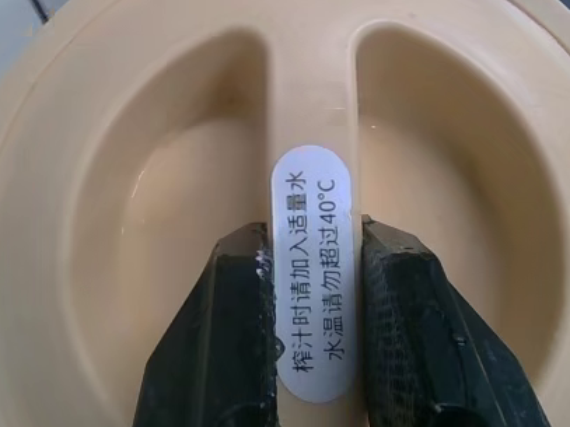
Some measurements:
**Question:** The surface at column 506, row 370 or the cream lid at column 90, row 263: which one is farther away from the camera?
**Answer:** the cream lid at column 90, row 263

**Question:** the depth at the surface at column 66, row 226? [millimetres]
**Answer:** approx. 99 mm

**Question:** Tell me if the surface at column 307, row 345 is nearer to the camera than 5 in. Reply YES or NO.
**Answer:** YES

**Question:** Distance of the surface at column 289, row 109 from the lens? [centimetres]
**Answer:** approx. 9.9 cm

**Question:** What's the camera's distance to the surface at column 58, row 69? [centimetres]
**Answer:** approx. 10.6 cm

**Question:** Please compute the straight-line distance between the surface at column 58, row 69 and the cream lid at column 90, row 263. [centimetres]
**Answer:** approx. 3.9 cm

